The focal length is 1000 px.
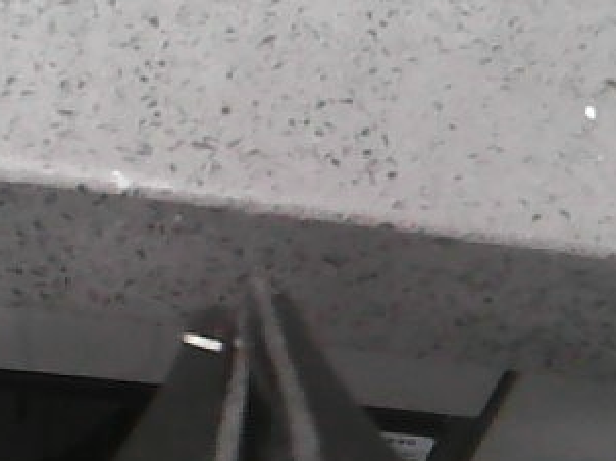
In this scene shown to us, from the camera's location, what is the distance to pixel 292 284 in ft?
0.608

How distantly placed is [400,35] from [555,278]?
0.060 meters

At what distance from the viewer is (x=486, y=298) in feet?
0.612

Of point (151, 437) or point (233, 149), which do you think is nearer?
point (151, 437)

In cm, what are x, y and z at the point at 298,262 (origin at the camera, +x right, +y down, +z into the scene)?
(-0.2, 0.6, 18.1)

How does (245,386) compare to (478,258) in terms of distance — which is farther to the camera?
(478,258)

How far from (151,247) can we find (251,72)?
0.041m

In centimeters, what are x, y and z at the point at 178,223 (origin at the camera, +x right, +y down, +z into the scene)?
(-2.2, -0.1, 17.4)

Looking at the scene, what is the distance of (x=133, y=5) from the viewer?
7.88 inches

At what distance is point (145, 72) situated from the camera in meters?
0.187

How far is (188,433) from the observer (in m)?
0.087

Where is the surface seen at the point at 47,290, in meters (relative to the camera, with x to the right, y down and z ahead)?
(-0.048, 0.011, 0.185)

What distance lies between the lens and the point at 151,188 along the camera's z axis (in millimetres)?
170

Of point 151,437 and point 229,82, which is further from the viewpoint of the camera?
point 229,82

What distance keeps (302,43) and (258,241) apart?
47 mm

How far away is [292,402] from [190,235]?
88 mm

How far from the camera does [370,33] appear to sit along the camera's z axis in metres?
0.208

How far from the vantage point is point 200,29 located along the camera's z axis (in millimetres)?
199

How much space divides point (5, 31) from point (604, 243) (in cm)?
11.7

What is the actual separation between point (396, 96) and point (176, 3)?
5.0cm

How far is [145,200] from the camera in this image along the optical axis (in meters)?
0.171
